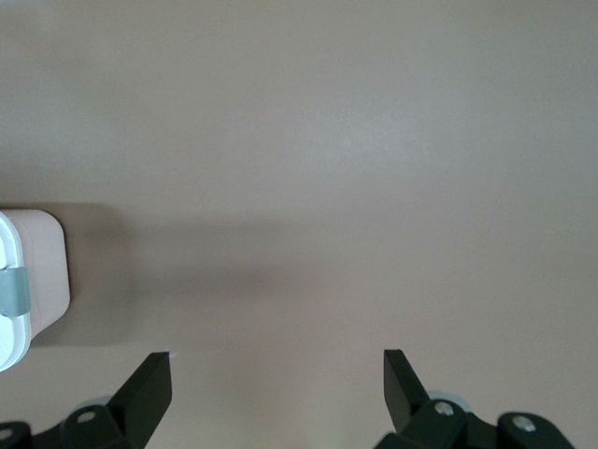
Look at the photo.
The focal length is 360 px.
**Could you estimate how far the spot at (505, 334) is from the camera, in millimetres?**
Close to 628 mm.

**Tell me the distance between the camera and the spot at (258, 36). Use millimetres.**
Around 564 mm.

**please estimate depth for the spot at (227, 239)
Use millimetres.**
I'd say 613 mm.

